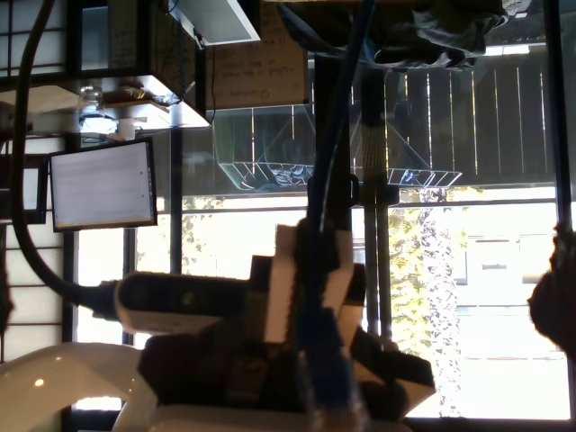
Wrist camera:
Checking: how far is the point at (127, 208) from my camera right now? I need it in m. 2.31 m
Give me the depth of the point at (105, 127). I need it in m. 2.20 m
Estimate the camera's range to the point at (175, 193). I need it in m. 2.98 m
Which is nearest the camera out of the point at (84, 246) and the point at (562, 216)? The point at (562, 216)
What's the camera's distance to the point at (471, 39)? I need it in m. 2.00 m
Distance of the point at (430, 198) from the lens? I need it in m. 2.93 m
